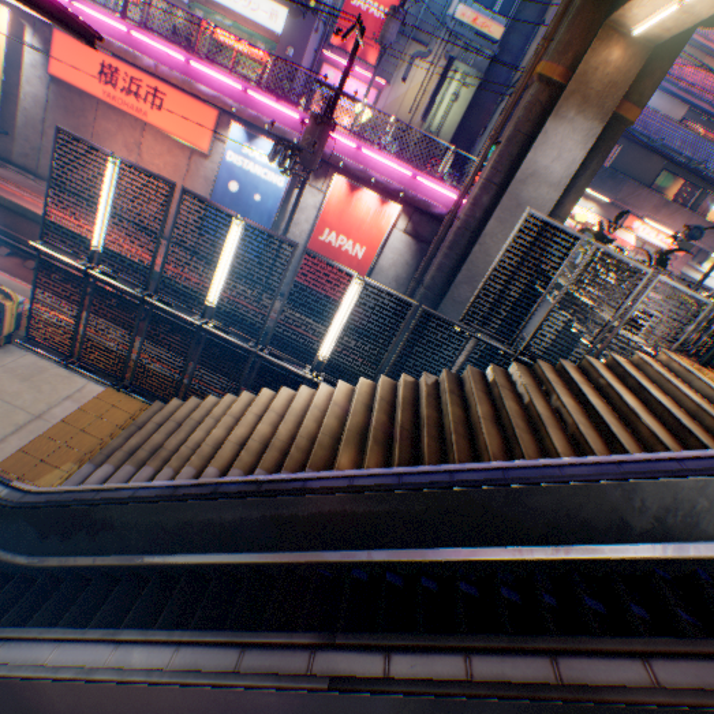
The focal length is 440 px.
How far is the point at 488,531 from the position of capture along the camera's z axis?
473cm

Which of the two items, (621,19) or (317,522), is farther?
(621,19)

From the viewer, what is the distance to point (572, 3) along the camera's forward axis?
12.3m

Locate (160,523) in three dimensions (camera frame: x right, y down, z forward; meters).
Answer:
(-2.40, 2.03, 5.32)

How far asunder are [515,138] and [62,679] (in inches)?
607

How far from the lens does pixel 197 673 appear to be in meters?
3.19

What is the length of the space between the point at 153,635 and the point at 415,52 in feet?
98.3

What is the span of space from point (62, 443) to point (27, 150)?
16.1 metres

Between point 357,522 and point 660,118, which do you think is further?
point 660,118

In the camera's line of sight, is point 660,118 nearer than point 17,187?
No

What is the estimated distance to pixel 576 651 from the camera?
298 cm

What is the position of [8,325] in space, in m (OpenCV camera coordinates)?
(-7.43, -0.67, 9.21)

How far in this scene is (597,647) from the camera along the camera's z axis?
293cm

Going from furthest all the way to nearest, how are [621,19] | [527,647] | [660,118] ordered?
1. [660,118]
2. [621,19]
3. [527,647]

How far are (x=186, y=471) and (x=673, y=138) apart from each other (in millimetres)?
29065

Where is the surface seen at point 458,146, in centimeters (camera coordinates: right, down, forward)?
(677, -1413, 2929)

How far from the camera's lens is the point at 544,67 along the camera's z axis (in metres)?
12.7

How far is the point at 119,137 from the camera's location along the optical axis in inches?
674

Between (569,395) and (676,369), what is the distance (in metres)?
1.97

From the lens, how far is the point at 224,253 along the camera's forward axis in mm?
8627

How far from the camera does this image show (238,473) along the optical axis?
676 centimetres

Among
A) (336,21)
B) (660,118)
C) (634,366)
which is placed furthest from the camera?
(336,21)

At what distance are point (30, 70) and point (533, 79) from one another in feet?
60.5
